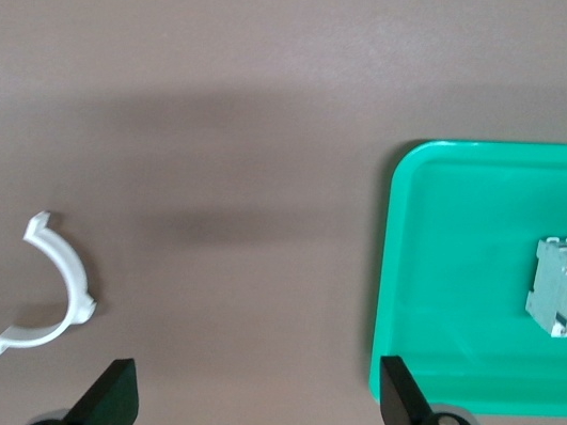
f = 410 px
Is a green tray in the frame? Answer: yes
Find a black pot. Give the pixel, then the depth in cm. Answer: not in the image
